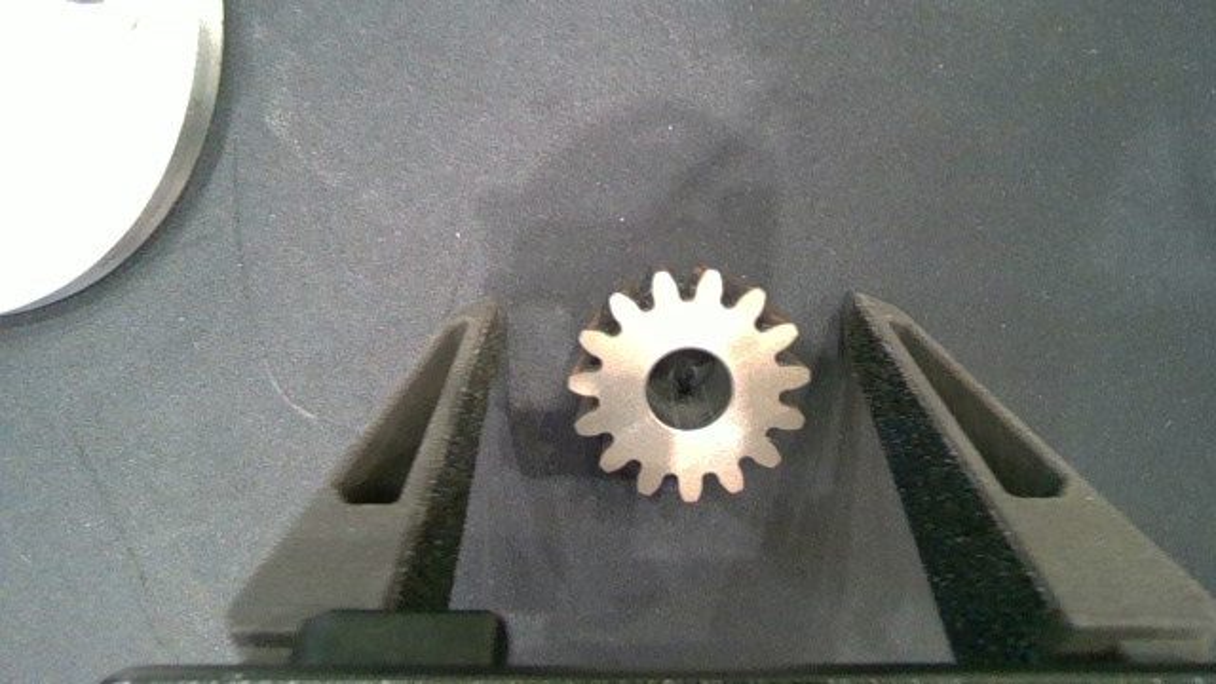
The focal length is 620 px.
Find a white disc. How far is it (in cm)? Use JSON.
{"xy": [111, 59], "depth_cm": 11.5}
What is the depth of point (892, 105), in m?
0.12
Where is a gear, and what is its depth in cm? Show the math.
Position in the image: (686, 371)
Opposite edges: (577, 363), (779, 400)
Size in pixels = sqrt((779 - 577)^2 + (400 - 363)^2) = 205 px
Physical size: about 3.8 cm
Distance = focal length * physical size / size in pixels = 620 * 3.8 / 205 = 11.5 cm
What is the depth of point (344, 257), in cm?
12.9
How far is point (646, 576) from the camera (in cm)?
14.1
